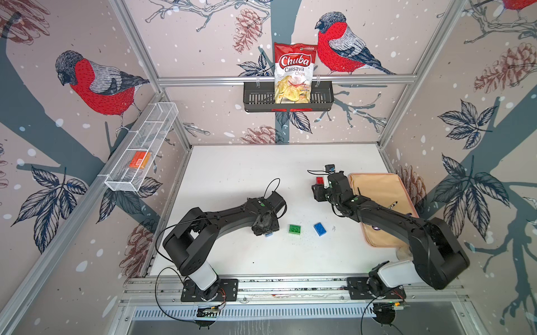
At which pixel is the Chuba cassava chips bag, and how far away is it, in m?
(294, 63), 0.864 m
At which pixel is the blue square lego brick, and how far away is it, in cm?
(320, 229), 87.7 cm
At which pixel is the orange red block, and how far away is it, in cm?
(139, 160), 72.3 cm
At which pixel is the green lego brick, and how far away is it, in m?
(294, 229), 0.894 m
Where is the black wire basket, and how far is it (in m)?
(258, 96), 0.963 m
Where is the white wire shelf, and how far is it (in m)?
(127, 171), 0.716 m
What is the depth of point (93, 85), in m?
0.645
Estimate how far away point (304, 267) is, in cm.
81.4
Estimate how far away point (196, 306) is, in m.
0.724
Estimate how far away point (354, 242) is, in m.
0.860
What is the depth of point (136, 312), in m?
0.709
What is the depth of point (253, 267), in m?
0.810
